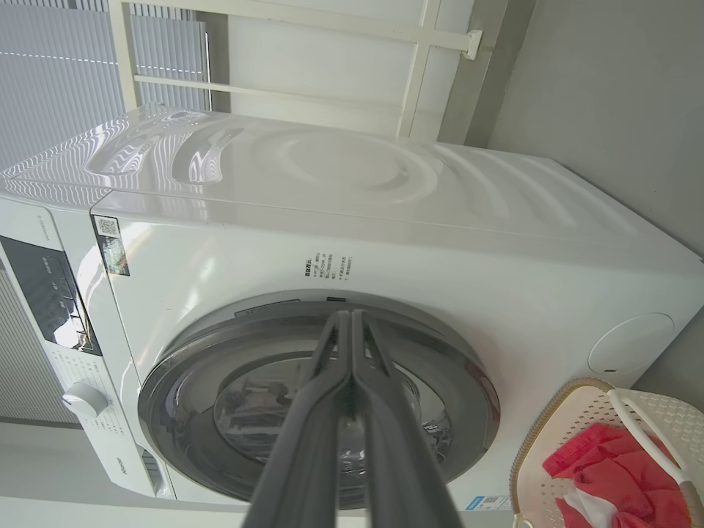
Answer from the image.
Q: Could you estimate how far the spot at pixel (x=75, y=266) is from the camera?
1) 0.38 m 2) 0.20 m
A: 1)
Q: Judging by depth only, is the spot at pixel (x=524, y=188) nearer to the viewer than the spot at pixel (x=686, y=281)?
1) Yes 2) No
A: 2)
Q: i need the depth for the spot at pixel (x=501, y=380)
1) 0.47 m 2) 0.94 m
A: 1)
Q: Need depth of the spot at pixel (x=292, y=237) from the camera.
1) 0.37 m 2) 0.26 m
A: 1)
